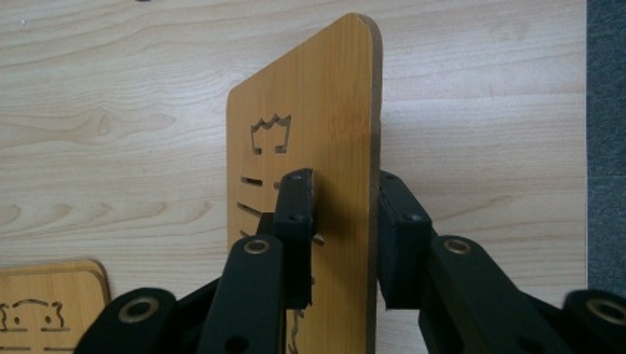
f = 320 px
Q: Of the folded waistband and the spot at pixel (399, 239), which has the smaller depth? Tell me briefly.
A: I can't find the folded waistband in this picture.
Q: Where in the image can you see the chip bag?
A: I can't spot any chip bag.
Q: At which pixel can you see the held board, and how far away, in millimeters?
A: (325, 148), 94 millimeters
